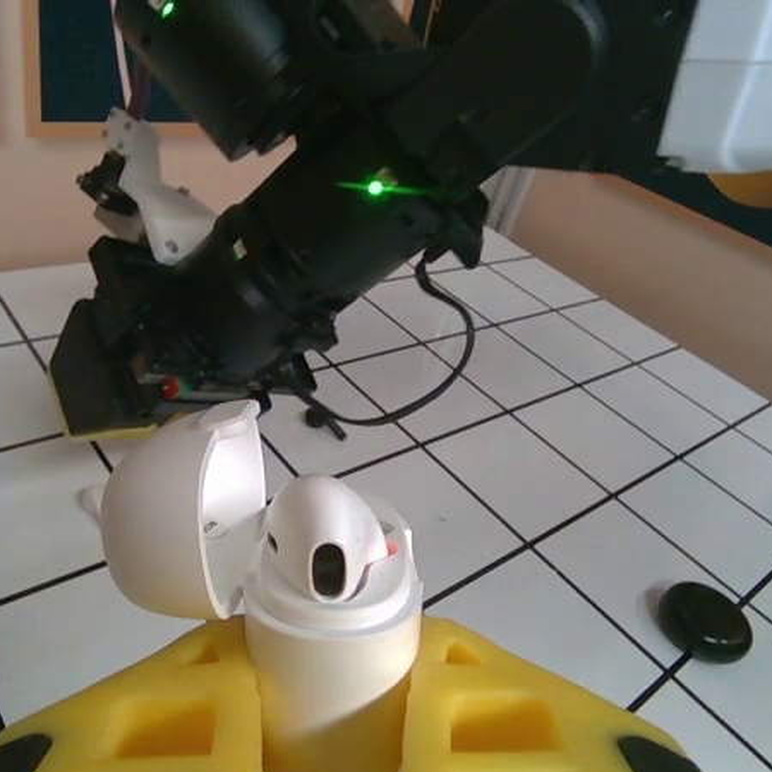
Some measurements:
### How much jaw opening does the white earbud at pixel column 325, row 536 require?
Roughly 1.4 centimeters

